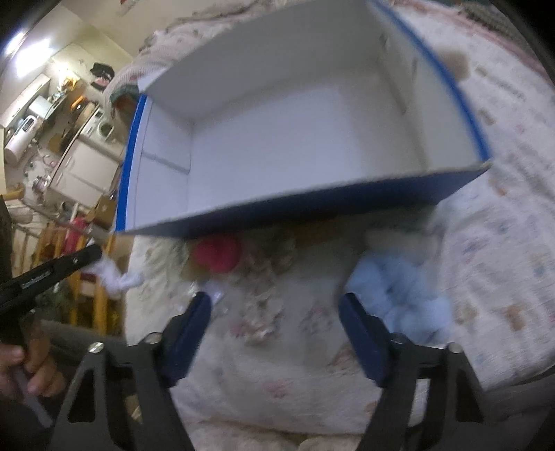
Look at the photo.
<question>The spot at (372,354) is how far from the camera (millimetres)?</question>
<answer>68</answer>
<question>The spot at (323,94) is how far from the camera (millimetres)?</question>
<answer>226</answer>
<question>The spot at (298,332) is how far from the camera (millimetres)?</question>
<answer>187</answer>
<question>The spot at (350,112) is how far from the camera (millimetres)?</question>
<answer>211</answer>
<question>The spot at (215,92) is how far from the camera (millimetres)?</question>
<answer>264</answer>
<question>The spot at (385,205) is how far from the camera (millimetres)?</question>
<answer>164</answer>
